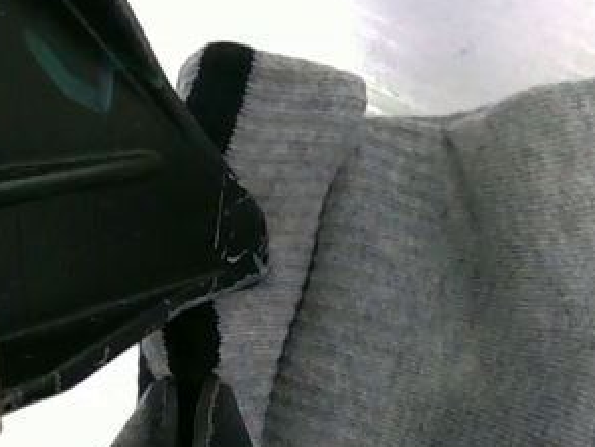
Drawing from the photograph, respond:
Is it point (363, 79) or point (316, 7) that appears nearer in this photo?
point (363, 79)

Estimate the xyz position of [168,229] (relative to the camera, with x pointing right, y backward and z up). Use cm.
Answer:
(-2.0, -12.4, -0.1)

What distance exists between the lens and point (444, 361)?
0.15 m

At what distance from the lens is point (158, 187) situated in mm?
122

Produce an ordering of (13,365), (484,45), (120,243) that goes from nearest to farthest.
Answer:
(13,365) → (120,243) → (484,45)

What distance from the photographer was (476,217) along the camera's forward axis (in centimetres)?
14.7

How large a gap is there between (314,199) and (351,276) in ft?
0.05

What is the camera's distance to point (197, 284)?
130 millimetres

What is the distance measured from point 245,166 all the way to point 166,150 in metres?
0.03

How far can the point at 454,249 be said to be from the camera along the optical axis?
5.91 inches

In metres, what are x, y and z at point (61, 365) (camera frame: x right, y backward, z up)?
(-0.028, -0.093, -0.017)

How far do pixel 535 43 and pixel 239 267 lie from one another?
72mm

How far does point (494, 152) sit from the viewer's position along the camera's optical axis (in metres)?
0.14

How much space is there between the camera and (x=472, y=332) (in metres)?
0.14

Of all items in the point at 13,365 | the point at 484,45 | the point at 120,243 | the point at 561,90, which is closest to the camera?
the point at 13,365

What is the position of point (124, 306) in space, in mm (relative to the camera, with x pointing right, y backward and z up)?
(-25, -113, -12)

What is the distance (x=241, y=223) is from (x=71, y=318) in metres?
0.04

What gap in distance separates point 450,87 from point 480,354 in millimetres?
55

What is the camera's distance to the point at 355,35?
176 mm

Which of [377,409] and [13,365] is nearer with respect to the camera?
[13,365]

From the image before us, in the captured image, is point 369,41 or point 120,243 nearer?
point 120,243

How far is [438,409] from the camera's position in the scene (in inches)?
5.69

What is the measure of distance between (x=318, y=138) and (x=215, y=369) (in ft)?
0.16
